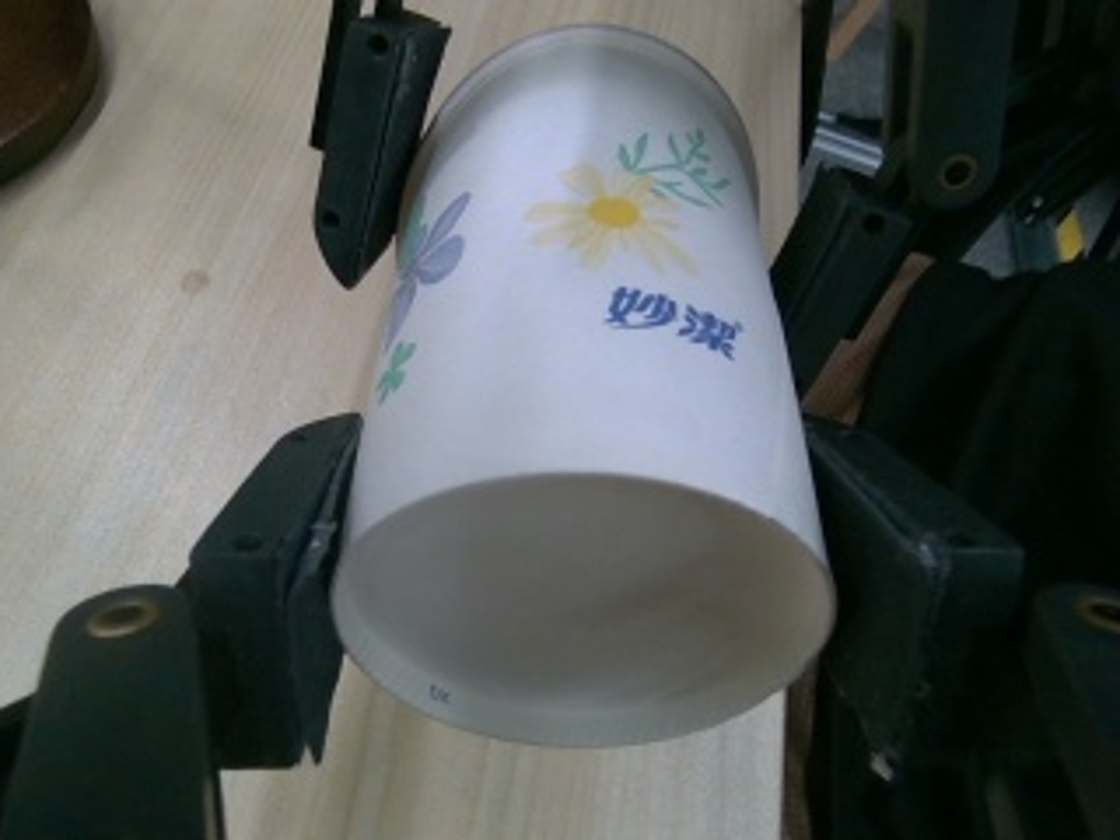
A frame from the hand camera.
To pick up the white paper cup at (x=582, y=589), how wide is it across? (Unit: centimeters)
roughly 4.3 cm
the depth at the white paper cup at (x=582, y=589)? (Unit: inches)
roughly 2.8 in
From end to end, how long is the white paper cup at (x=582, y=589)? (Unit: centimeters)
roughly 8.9 cm
